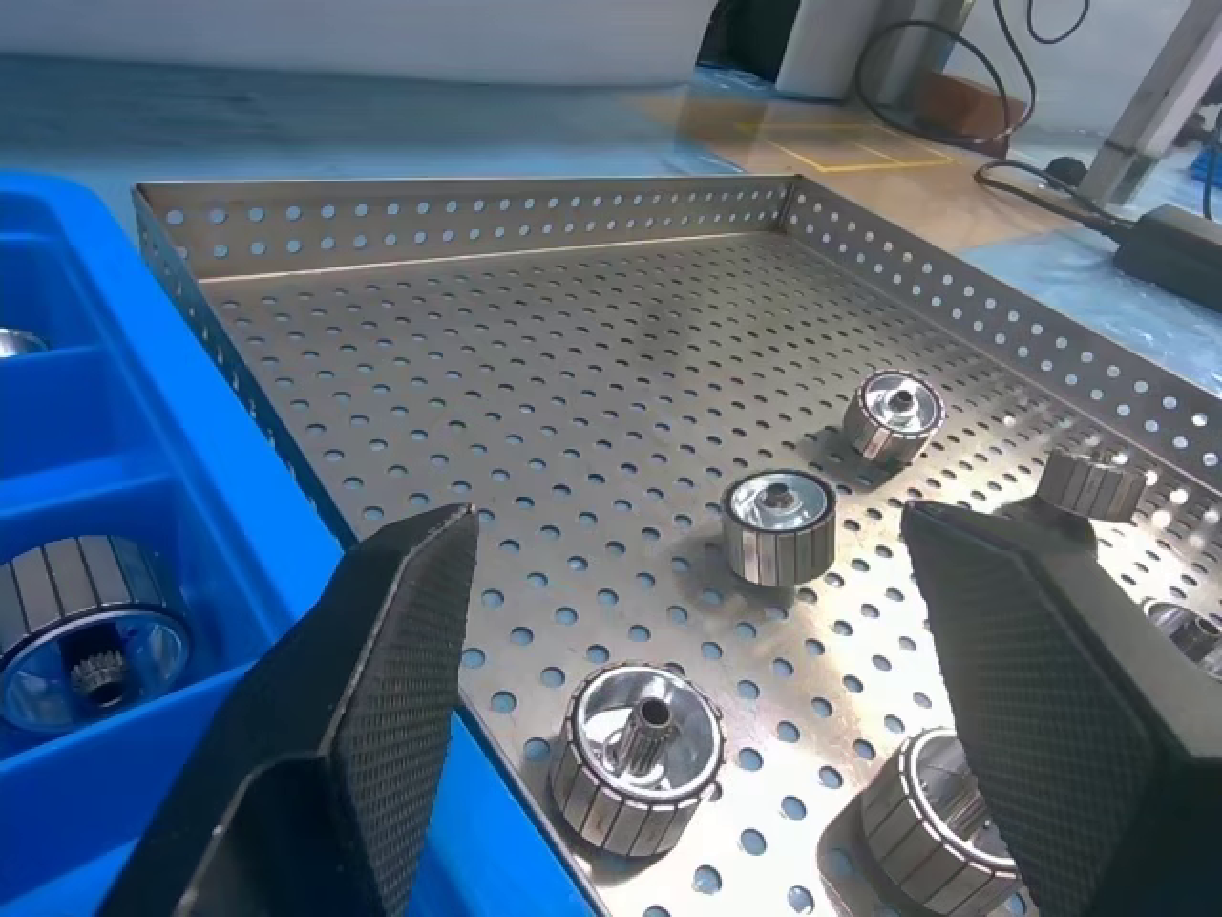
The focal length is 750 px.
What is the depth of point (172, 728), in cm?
12.4
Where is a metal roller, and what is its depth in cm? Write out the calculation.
Location: (638, 759)
Endpoints: (609, 851), (665, 669)
Size in pixels = sqrt((665 - 609)^2 + (851 - 669)^2) = 190 px
Physical size ≈ 4.0 cm
Distance = focal length * physical size / size in pixels = 750 * 4.0 / 190 = 15.8 cm
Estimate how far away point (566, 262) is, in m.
0.40
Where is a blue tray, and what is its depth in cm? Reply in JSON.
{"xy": [180, 495], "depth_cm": 15.3}
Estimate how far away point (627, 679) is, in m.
0.17
